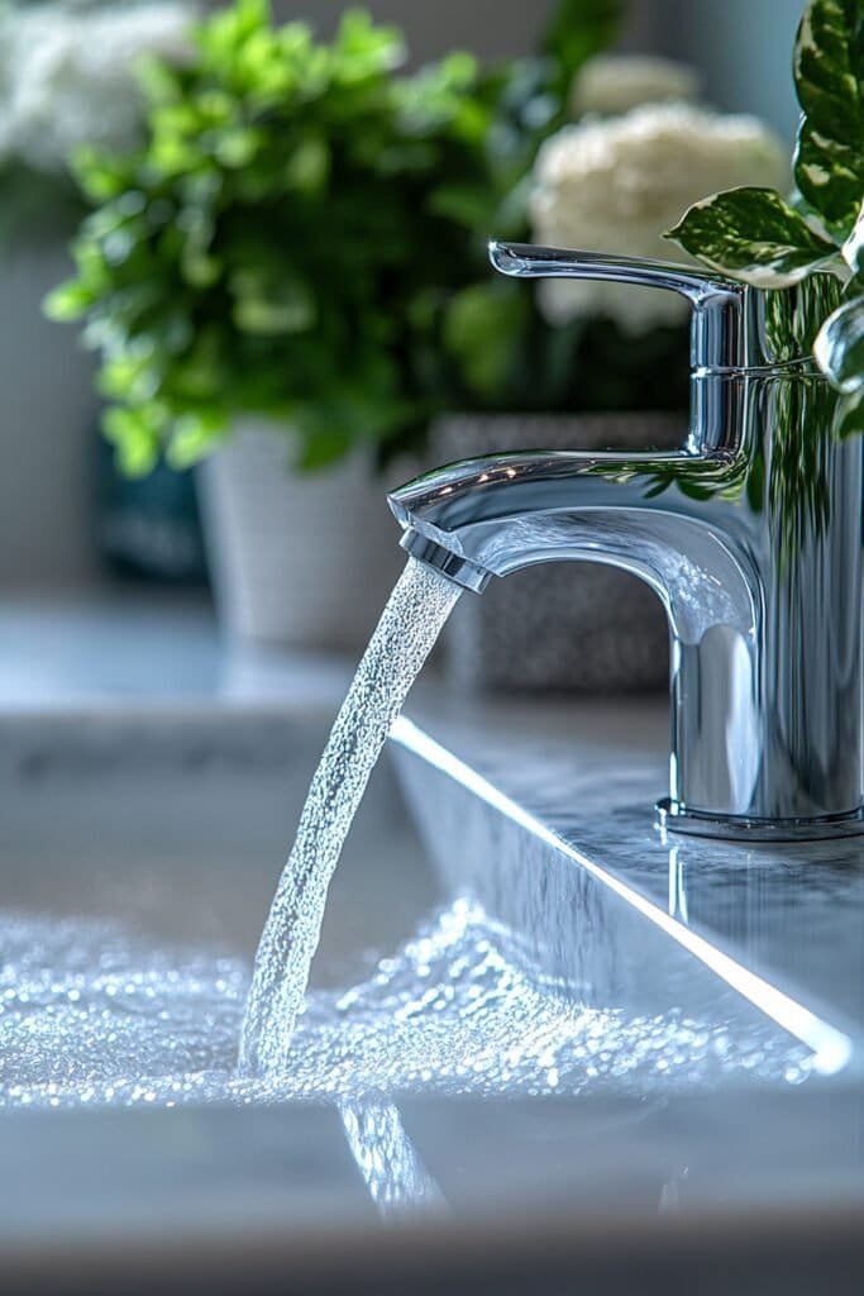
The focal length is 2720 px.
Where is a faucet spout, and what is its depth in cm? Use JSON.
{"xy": [583, 527], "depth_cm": 82.3}
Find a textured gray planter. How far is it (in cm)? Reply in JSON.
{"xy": [557, 595], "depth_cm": 112.8}
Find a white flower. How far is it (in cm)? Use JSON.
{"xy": [640, 198], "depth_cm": 107.8}
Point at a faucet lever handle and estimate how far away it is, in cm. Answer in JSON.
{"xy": [634, 270], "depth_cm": 79.4}
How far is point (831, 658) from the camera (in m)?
0.816
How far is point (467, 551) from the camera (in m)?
0.808
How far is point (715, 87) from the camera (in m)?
1.530
